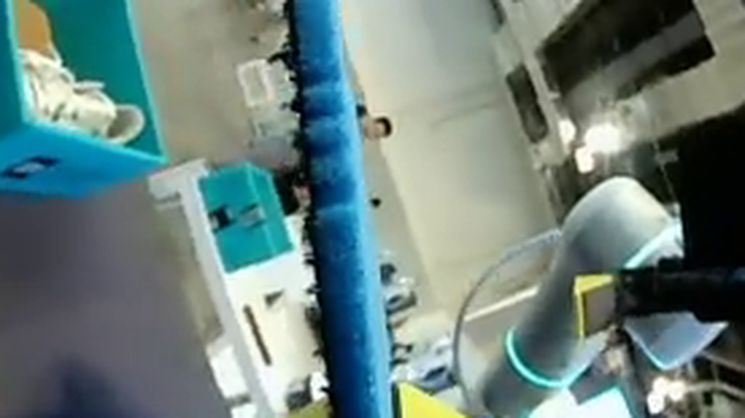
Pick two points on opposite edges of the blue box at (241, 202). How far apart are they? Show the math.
Real size ≈ 27.7 cm
Opposite edges: (231, 169), (261, 261)
Apparent size = √((261 − 231)² + (261 − 169)²) = 97 px
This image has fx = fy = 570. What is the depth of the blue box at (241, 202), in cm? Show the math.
Depth = focal length × real size / apparent size = 570 × 27.7 / 97 = 162.8 cm
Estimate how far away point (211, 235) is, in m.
1.517
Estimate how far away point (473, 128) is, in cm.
846.4
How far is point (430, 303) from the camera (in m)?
7.922
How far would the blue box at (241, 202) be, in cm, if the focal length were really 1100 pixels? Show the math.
Depth = focal length × real size / apparent size = 1100 × 27.7 / 97 = 314.1 cm
